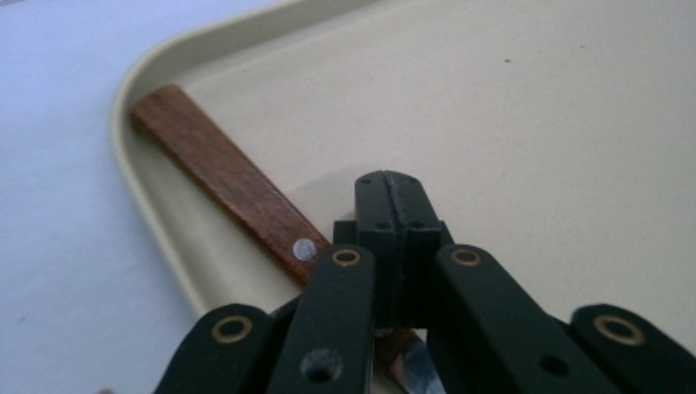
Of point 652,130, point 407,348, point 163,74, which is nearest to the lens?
point 407,348

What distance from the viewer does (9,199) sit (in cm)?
9.8

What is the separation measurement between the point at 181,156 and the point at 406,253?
0.07 meters

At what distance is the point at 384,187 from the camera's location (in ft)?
0.31

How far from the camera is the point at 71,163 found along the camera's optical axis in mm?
104

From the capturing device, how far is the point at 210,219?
0.352 ft

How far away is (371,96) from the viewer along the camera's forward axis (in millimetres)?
130

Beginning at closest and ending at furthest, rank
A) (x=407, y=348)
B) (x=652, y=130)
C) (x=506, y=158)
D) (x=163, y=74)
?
1. (x=407, y=348)
2. (x=163, y=74)
3. (x=506, y=158)
4. (x=652, y=130)

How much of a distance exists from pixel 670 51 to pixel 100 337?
265 millimetres

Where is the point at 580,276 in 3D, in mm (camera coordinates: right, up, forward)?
(84, -29, 128)

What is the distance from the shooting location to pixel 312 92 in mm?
125

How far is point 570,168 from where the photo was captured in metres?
0.14

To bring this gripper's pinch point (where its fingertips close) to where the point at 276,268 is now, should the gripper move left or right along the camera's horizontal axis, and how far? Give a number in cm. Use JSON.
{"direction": "left", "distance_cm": 3.1}

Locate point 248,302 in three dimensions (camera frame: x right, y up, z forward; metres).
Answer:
(-0.029, -0.031, 0.103)

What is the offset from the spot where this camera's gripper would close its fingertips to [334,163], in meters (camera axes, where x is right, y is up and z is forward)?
(-0.015, 0.013, 0.008)

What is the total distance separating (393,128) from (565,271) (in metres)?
0.08

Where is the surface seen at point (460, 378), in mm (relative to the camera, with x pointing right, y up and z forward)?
(20, -33, 64)

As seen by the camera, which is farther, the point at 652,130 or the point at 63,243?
the point at 652,130

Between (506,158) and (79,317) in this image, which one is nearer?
(79,317)

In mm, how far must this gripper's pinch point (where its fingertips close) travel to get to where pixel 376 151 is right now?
22

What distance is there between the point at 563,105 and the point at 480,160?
53 mm

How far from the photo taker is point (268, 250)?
10.2 centimetres

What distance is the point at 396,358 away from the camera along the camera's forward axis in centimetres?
8.8

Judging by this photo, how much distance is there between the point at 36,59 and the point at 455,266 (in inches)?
5.46

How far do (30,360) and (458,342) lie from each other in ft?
0.33

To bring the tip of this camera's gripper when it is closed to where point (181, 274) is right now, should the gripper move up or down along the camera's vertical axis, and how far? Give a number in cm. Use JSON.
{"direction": "down", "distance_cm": 1.8}

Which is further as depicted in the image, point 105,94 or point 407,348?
point 105,94
